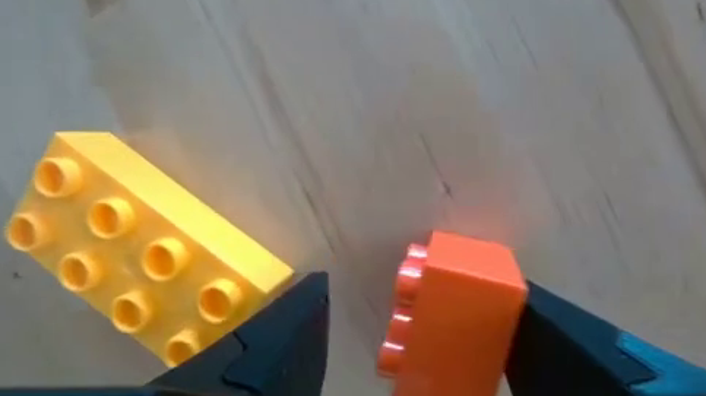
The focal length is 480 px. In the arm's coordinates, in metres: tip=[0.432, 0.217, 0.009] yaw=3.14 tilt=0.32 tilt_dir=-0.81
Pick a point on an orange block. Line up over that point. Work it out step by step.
Orange block: pixel (458, 328)
Spot straight below the gripper: (417, 291)
Error right in the image ≈ 0.010 m
Error up in the image ≈ -0.003 m
Image right, in the arm's axes = (cos(yaw), sin(yaw)) = (cos(3.14), sin(3.14)) = (-1.000, 0.002)
Image up, in the arm's axes = (-sin(yaw), cos(yaw)) = (-0.002, -1.000)
Move = error right · image right + error up · image up = 0.010 · (-1.000, 0.002) + (-0.003) · (-0.002, -1.000) = (-0.010, 0.003) m
Target = tip + move = (0.432, 0.217) + (-0.010, 0.003) = (0.422, 0.220) m
Distance to move = √((-0.010)² + 0.003²) = 0.010 m
Lined up before moving (within 0.02 m)? 0.010 < 0.02, so yes
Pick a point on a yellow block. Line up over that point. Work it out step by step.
Yellow block: pixel (145, 268)
Spot straight below the gripper: (417, 291)
Error right in the image ≈ -0.060 m
Error up in the image ≈ 0.005 m
Image right, in the arm's axes = (cos(yaw), sin(yaw)) = (cos(3.14), sin(3.14)) = (-1.000, 0.002)
Image up, in the arm's axes = (-sin(yaw), cos(yaw)) = (-0.002, -1.000)
Move = error right · image right + error up · image up = -0.060 · (-1.000, 0.002) + 0.005 · (-0.002, -1.000) = (0.060, -0.005) m
Target = tip + move = (0.432, 0.217) + (0.060, -0.005) = (0.492, 0.212) m
Distance to move = √(0.060² + (-0.005)²) = 0.060 m
Lined up before moving (within 0.02 m)? 0.060 ≥ 0.02, so no
